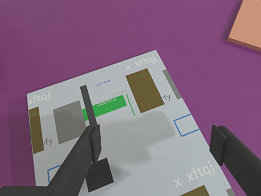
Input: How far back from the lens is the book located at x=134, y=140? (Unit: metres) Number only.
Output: 0.153
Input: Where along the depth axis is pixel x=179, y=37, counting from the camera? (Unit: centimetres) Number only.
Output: 21.1
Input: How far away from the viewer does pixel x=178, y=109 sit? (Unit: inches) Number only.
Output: 6.3
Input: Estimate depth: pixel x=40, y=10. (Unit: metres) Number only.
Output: 0.252
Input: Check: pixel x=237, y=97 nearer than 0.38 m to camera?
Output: Yes.
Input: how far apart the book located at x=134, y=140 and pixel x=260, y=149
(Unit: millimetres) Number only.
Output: 115
